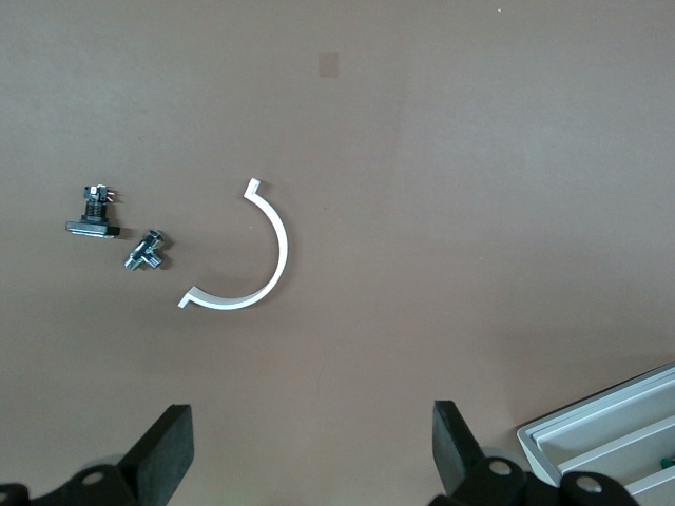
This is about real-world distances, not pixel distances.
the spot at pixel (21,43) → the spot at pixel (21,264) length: 0.271 metres
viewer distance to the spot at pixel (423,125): 0.508 metres
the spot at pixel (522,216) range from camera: 0.533 metres
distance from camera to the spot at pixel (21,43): 0.484 metres
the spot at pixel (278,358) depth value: 0.567 metres
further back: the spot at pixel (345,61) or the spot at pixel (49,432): the spot at pixel (49,432)
